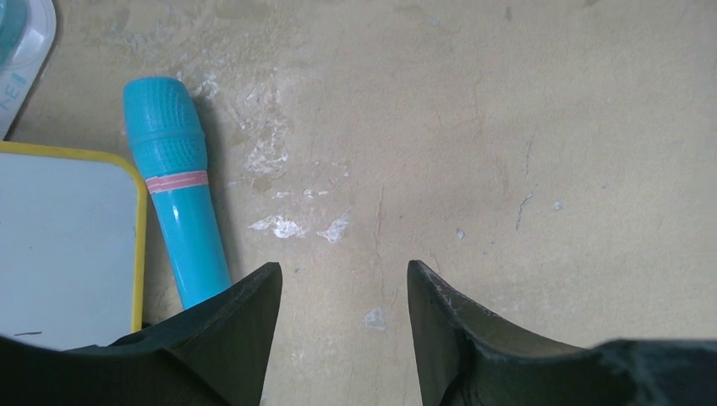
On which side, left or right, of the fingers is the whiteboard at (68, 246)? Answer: I'd say left.
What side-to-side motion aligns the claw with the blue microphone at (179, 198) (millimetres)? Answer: It comes to 107 millimetres to the left.
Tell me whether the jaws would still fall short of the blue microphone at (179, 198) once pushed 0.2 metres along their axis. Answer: nope
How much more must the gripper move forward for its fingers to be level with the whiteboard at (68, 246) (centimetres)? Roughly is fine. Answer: Around 4 centimetres forward.
